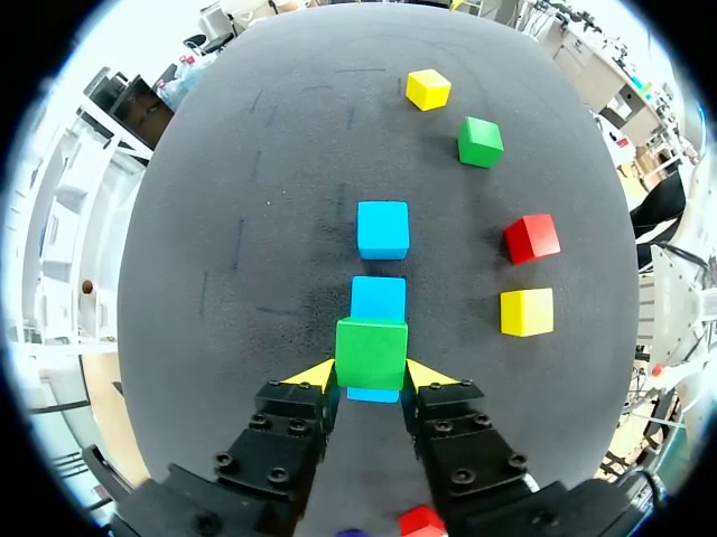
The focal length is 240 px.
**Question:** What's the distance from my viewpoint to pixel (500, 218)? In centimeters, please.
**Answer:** approx. 17 centimeters

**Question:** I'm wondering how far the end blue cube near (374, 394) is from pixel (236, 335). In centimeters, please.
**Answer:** approx. 12 centimeters

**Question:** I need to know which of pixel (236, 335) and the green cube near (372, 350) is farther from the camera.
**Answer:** pixel (236, 335)

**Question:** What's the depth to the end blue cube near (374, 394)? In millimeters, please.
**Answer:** approx. 124 millimeters

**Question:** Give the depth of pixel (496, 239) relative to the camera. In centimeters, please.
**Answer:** approx. 16 centimeters

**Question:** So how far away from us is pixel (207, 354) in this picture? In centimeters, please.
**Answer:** approx. 16 centimeters

